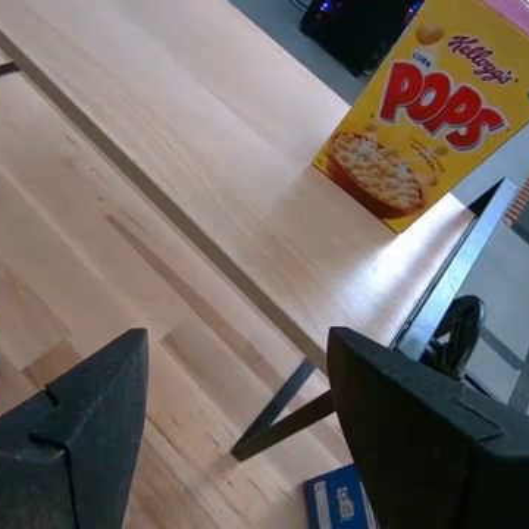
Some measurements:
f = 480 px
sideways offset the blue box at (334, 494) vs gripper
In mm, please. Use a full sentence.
The sideways correction needed to align the end effector with the blue box at (334, 494) is 77 mm to the right.
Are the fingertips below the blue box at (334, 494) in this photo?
No.
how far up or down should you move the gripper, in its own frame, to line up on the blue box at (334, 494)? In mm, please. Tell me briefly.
It's 190 mm down.
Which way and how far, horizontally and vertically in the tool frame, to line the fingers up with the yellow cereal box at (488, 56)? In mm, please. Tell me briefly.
You'd move 123 mm to the right and 70 mm up.
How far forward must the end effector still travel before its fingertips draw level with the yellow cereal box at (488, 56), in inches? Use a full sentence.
The fingertips would draw level with the yellow cereal box at (488, 56) after a forward move of 5.6 in.
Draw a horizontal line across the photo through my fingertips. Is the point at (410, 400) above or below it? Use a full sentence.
The point at (410, 400) appears below the fingertips in the photo.
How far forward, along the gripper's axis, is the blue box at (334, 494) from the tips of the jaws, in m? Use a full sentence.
Counting only the direction the gripper points, the blue box at (334, 494) is ahead of the jaw tips by 0.139 m.
